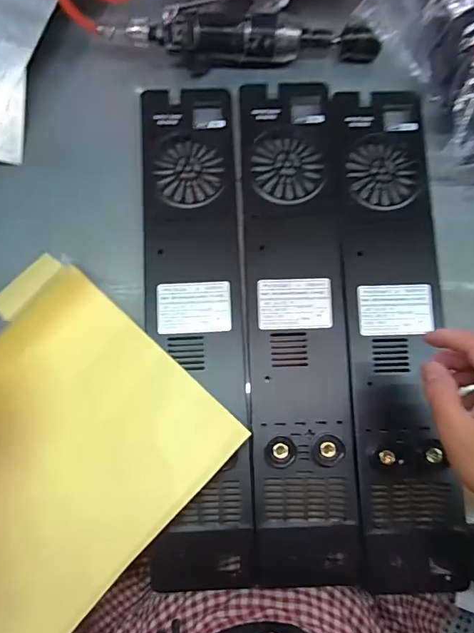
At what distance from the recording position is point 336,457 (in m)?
0.38

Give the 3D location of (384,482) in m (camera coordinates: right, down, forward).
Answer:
(0.139, 0.157, 0.381)

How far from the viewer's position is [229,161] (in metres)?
0.47

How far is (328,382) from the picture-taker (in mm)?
407

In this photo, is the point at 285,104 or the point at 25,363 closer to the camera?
the point at 25,363

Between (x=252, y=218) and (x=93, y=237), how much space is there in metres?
0.18

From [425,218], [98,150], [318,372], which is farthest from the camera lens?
[98,150]

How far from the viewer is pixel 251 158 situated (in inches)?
18.48

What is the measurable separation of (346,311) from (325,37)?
0.30 metres

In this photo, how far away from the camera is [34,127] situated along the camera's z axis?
0.49 m

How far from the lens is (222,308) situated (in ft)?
1.40

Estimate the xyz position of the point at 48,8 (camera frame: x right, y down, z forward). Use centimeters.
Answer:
(-19.1, -30.6, 48.4)

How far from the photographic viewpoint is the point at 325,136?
0.47 metres

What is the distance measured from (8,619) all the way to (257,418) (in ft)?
0.95

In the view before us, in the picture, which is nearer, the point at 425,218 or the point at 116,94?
the point at 425,218

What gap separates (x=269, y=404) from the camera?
1.314 feet

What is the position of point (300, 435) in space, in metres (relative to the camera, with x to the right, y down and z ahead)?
(0.060, 0.114, 0.391)

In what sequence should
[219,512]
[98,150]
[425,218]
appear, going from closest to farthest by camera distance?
[219,512] → [425,218] → [98,150]

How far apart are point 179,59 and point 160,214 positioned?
0.20 metres

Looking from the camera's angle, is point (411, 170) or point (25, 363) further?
point (411, 170)

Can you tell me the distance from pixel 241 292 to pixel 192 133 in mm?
180

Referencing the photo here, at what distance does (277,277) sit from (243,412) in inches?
5.50

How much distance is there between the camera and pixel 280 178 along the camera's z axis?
1.508ft
